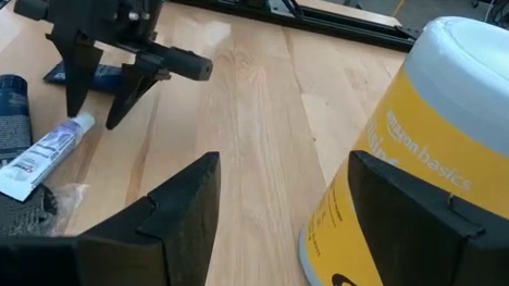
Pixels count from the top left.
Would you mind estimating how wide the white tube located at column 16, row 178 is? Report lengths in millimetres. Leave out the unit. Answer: 27
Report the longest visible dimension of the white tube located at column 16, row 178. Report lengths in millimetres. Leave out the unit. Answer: 96
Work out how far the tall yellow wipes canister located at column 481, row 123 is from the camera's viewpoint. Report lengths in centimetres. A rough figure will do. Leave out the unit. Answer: 16
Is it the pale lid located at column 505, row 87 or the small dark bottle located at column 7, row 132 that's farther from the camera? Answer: small dark bottle
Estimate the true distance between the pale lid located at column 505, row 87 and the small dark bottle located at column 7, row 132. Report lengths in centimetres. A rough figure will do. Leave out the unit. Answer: 36
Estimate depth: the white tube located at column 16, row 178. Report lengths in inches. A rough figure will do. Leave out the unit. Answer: 11
